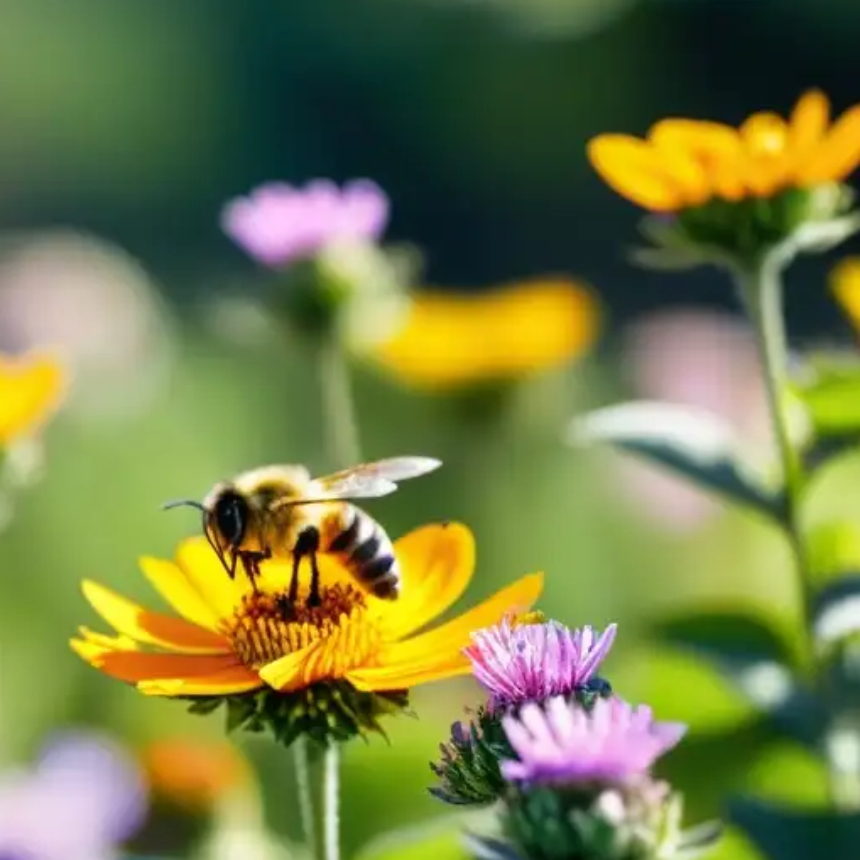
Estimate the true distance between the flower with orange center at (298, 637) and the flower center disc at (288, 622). About 3 mm.
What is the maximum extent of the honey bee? About 21 mm.
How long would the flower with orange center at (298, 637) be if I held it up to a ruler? About 33 mm.
